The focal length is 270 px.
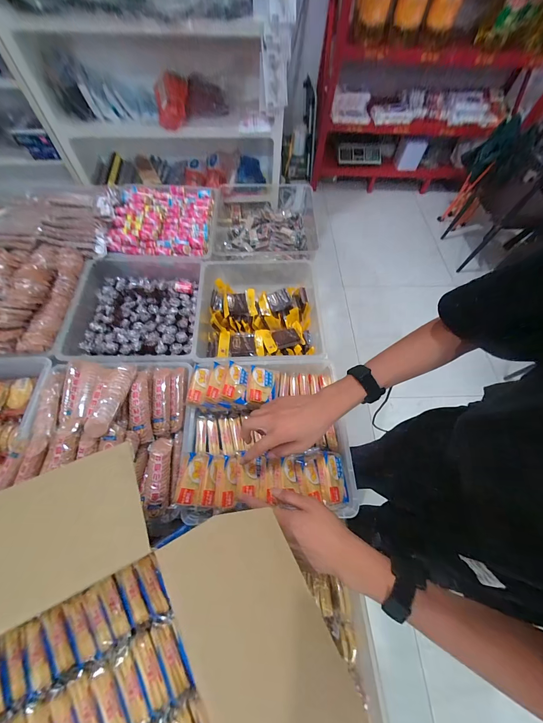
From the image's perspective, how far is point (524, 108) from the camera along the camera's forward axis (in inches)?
54.39

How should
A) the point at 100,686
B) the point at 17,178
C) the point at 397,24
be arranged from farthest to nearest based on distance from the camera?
the point at 397,24, the point at 17,178, the point at 100,686

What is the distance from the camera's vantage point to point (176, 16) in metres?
0.690

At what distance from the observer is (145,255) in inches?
26.04

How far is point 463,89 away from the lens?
1364 mm

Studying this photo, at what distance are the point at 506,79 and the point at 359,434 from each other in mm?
1910

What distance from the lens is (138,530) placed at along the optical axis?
0.292 m

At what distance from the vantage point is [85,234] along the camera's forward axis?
2.074ft

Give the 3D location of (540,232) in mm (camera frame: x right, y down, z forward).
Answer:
(1385, -663, 1378)

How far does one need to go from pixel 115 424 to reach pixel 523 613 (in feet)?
2.044

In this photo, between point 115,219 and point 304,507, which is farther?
point 115,219

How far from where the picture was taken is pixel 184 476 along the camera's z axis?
44.6cm

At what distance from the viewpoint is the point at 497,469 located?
381mm

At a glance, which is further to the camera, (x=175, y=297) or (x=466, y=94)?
(x=466, y=94)

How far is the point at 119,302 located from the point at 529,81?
2.177 meters

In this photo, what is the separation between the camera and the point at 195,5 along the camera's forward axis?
2.302ft

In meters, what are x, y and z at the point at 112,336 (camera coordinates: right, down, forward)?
(-0.361, -0.056, 0.610)

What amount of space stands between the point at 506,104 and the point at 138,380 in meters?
2.196

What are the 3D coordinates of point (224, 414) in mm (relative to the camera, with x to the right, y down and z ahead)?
(-92, 106, 530)

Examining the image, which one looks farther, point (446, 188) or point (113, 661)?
point (446, 188)

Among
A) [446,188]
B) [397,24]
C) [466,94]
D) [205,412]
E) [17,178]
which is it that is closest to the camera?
[205,412]

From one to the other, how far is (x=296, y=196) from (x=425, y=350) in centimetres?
135.0

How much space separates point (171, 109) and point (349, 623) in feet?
4.788
